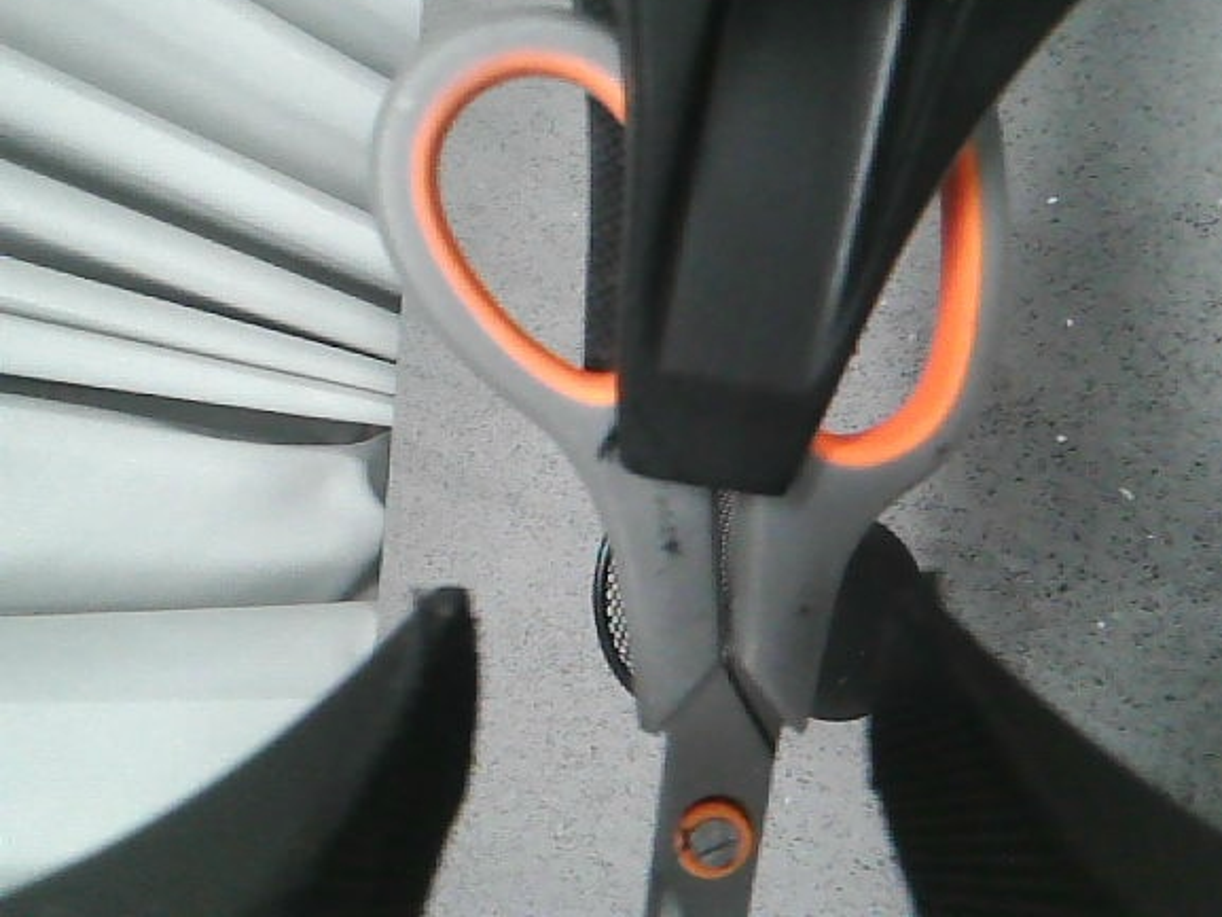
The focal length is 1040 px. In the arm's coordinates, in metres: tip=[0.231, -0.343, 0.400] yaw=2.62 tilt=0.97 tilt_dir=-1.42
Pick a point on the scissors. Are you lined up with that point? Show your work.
Scissors: at (727, 577)
Going straight down, the gripper lands at: (722, 669)
Error right in the picture ~ 0.003 m
Error up in the picture ~ 0.010 m
Picture right, in the arm's axes = (cos(yaw), sin(yaw)) = (cos(2.62), sin(2.62)) = (-0.867, 0.498)
Picture up, in the arm's axes = (-sin(yaw), cos(yaw)) = (-0.498, -0.867)
Move = error right * picture right + error up * picture up = 0.003 * (-0.867, 0.498) + 0.010 * (-0.498, -0.867) = (-0.008, -0.007) m
New position = tip + move = (0.231, -0.343) + (-0.008, -0.007) = (0.223, -0.350) m
Length of the move = sqrt((-0.008)**2 + (-0.007)**2) = 0.011 m
Lined up (within 0.02 m)? 0.011 < 0.02, so yes
